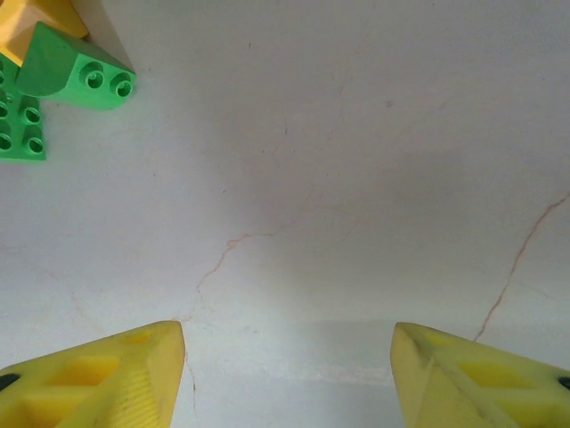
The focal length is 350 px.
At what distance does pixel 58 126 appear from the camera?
0.623ft

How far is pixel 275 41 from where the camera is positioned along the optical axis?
5.65 inches

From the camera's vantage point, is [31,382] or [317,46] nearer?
[31,382]

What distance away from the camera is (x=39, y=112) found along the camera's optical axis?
0.188 metres

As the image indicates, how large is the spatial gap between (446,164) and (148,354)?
112mm

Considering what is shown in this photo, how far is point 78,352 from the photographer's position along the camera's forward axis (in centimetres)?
7.2

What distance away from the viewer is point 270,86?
14.6cm

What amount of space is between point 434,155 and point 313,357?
0.310 feet

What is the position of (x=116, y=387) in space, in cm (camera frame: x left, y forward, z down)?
(2.9, 6.1, 3.0)

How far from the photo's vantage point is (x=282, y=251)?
0.150 metres

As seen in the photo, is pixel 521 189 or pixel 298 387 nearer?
pixel 521 189

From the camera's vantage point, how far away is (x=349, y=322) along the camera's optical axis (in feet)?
0.465

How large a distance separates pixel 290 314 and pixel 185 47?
128 millimetres

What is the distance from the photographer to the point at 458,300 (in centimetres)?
12.7

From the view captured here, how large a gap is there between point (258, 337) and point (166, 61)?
0.440ft

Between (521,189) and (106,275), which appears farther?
(106,275)

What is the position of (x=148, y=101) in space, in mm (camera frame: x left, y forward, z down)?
(65, 168, -54)

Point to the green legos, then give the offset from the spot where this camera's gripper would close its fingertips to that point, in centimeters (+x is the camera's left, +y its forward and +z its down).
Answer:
[76, 71], offset (8.7, 5.0, -9.3)
